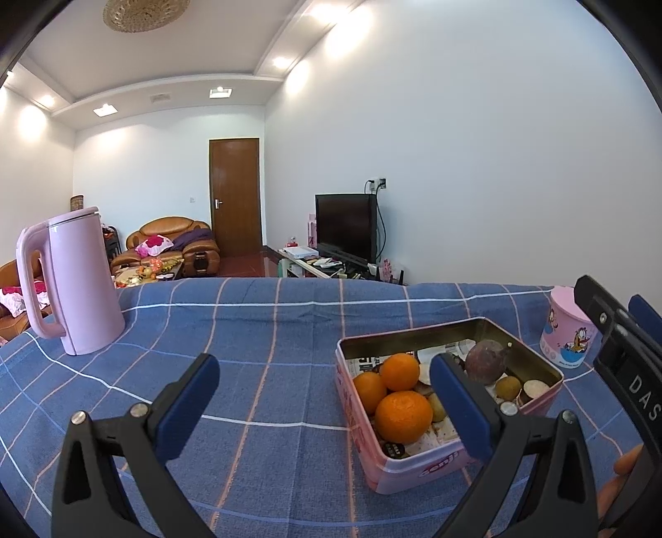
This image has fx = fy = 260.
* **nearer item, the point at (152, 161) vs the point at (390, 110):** The point at (390, 110).
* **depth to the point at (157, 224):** 319 centimetres.
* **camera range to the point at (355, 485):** 14 centimetres.
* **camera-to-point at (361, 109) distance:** 160 centimetres.
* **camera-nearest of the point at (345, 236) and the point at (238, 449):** The point at (238, 449).
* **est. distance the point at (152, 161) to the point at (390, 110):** 379 centimetres.
